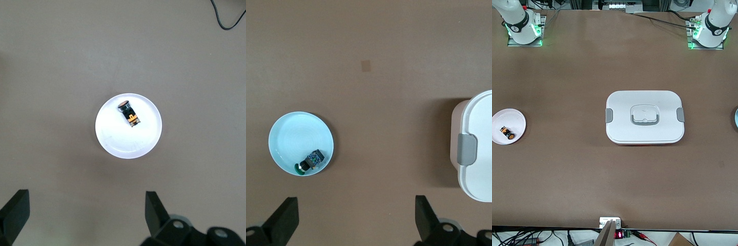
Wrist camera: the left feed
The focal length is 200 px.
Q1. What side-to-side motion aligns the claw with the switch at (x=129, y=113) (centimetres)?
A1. right 8.8

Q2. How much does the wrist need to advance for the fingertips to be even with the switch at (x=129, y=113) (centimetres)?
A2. 37.8

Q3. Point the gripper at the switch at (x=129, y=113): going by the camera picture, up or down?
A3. up

